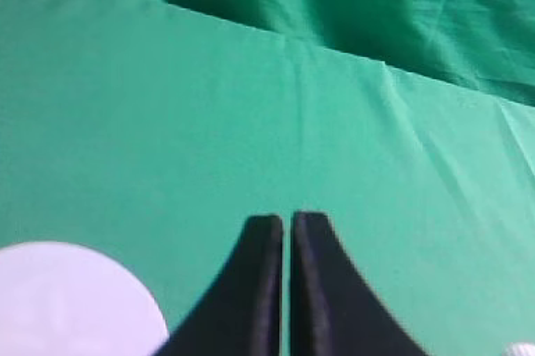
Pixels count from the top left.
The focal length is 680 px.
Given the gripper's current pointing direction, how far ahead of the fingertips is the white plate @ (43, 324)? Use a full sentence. The forward distance from the fingertips along the tool axis to the white plate @ (43, 324) is 17.7 centimeters.
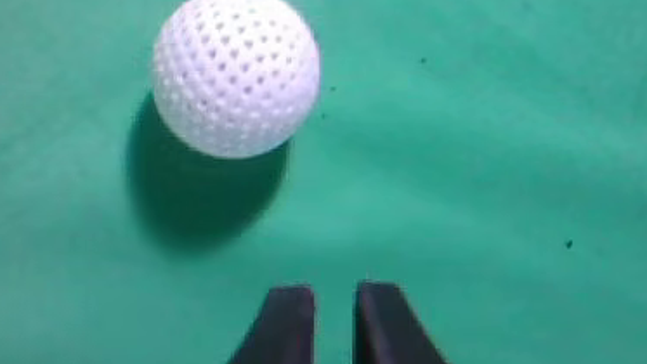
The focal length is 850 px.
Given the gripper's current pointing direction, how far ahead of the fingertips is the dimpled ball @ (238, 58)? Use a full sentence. The forward distance from the fingertips along the tool axis to the dimpled ball @ (238, 58) is 6.8 centimeters.
